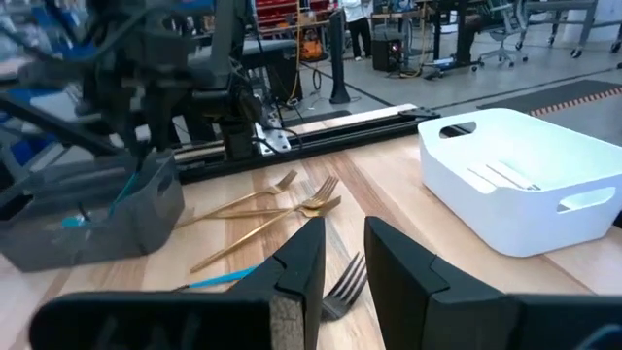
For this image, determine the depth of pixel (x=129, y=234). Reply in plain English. Close to 35.5 centimeters.
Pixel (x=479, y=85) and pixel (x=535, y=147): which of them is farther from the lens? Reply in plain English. It's pixel (x=479, y=85).
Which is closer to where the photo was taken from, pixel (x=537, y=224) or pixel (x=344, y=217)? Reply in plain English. Should be pixel (x=537, y=224).
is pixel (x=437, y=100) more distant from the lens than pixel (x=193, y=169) yes
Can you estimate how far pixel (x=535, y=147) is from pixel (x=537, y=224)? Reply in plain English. About 15.7 centimeters, straight-line.
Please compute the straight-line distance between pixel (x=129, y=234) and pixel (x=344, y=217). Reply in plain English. I'd say 25.1 centimeters.
